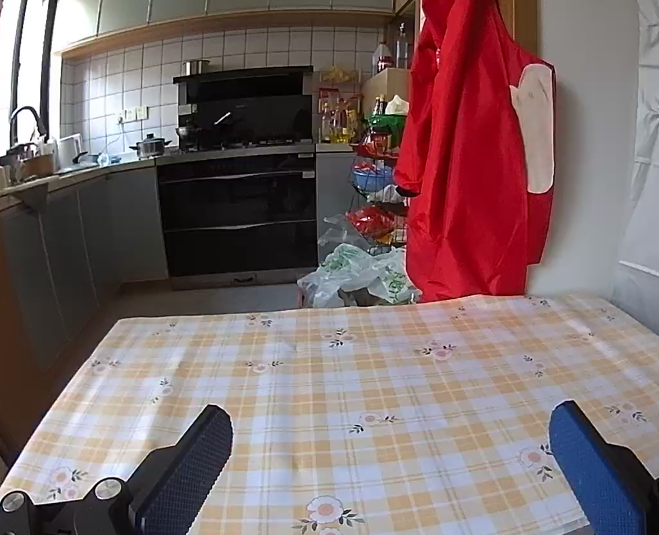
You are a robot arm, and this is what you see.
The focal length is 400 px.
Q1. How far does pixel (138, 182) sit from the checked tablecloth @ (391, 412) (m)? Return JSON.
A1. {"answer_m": 2.03}

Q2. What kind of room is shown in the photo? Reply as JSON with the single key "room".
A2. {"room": "kitchen"}

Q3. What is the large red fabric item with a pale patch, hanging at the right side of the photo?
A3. It looks like a red apron or smock hanging up.

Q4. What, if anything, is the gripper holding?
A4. Nothing

